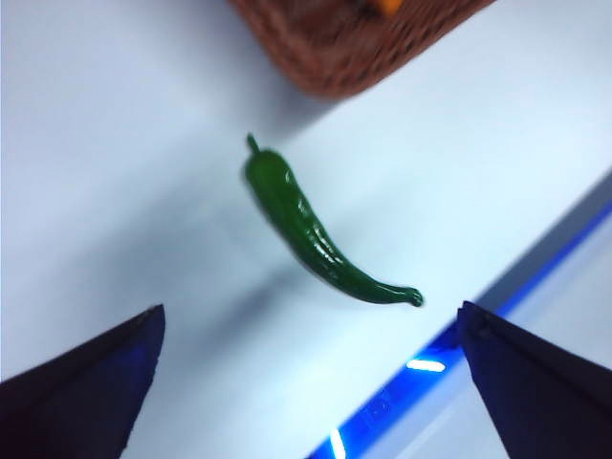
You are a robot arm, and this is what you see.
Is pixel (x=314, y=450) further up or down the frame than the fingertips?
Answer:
Down.
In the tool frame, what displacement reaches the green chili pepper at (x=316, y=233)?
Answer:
Right: 0.1 centimeters, down: 3.5 centimeters, forward: 17.2 centimeters.
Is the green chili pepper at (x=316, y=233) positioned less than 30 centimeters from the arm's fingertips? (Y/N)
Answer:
Y.
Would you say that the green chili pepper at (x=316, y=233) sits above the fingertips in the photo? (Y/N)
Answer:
Y.
